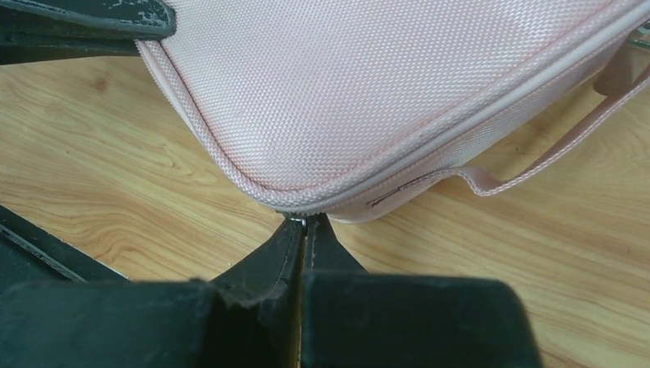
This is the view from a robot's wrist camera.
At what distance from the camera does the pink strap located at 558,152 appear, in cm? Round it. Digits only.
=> 18
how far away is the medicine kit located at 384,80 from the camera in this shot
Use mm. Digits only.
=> 111
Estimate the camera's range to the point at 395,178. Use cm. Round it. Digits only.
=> 12
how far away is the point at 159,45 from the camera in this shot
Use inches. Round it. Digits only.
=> 6
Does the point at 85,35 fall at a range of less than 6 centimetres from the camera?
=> Nope
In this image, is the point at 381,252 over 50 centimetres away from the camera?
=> Nope
